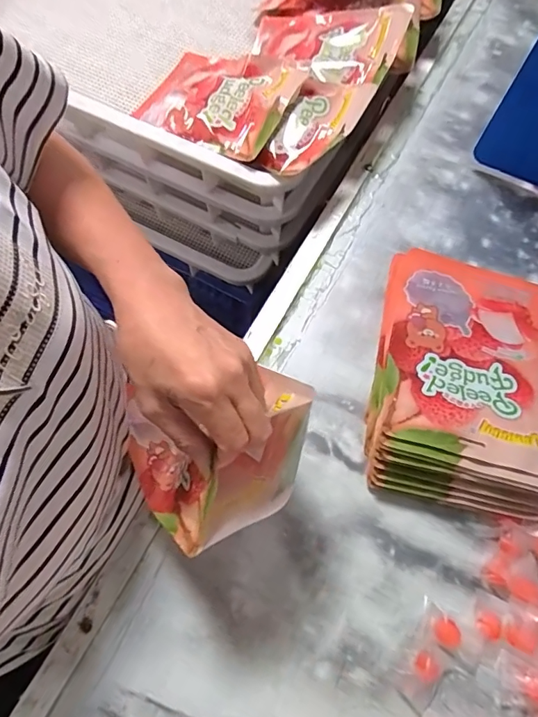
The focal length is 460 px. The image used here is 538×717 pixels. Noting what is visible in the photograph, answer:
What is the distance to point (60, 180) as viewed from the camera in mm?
341

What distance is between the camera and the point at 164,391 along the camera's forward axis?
28.1 cm

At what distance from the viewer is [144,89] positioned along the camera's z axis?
25.57 inches

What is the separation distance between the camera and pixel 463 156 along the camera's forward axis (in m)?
0.610

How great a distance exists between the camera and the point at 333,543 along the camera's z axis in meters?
0.424

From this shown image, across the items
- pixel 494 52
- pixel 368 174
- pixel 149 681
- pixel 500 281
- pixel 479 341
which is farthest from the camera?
pixel 494 52

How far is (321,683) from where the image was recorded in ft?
1.261

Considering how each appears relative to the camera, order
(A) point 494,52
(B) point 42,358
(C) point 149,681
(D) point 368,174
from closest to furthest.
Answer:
(B) point 42,358 < (C) point 149,681 < (D) point 368,174 < (A) point 494,52

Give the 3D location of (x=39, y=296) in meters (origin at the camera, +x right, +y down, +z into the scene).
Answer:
(-0.126, -0.034, 0.255)

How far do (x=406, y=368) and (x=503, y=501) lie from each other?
0.143 meters

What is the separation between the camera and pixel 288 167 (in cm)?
53.9

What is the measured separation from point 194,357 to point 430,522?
0.295 metres

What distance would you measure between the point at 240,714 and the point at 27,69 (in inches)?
19.47

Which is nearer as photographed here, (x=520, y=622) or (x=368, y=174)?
(x=520, y=622)

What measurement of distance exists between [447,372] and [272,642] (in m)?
0.289

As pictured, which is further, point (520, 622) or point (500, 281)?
point (500, 281)

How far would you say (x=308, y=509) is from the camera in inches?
17.04

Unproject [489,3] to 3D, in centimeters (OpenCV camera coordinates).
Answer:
(34.5, -55.6, 72.7)

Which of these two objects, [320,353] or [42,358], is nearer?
[42,358]

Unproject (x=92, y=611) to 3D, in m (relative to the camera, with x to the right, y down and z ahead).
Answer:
(-0.150, 0.215, 0.394)

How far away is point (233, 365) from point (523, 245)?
45.3 cm

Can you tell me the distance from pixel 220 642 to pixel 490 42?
86.8 cm

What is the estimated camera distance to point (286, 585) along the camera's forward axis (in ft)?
1.350
